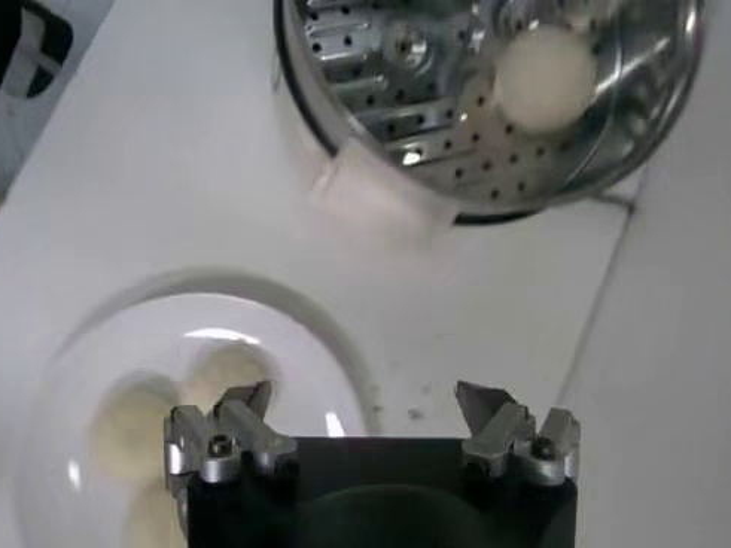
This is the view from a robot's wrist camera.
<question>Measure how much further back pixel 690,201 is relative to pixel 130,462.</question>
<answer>Around 19.3 centimetres.</answer>
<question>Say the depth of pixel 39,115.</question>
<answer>Around 87.0 centimetres.</answer>
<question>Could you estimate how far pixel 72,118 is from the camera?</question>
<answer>Around 44.4 centimetres.</answer>
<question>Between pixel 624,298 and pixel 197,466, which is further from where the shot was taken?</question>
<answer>Pixel 624,298.</answer>
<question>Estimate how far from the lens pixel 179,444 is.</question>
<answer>Around 15.4 centimetres.</answer>
